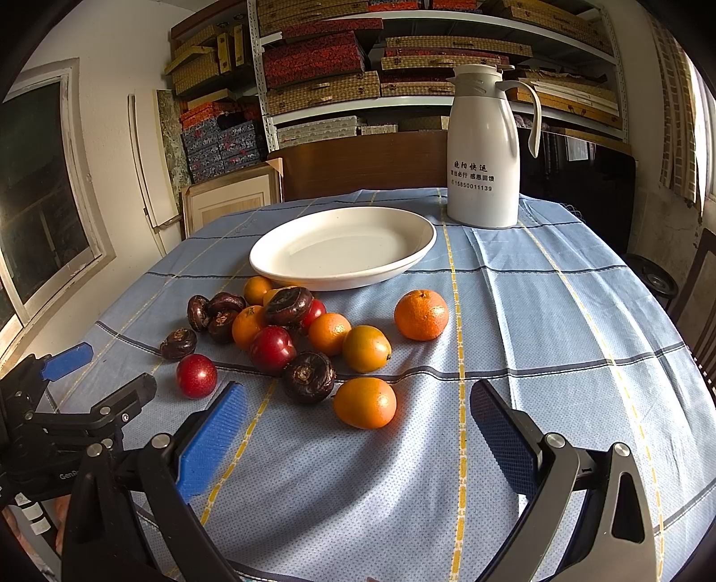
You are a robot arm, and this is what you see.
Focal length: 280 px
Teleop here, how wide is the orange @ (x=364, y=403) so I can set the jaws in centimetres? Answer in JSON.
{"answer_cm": 4.1}
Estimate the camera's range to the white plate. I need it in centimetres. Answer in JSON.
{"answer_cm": 40.4}
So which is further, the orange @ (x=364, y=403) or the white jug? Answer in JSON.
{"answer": "white jug"}
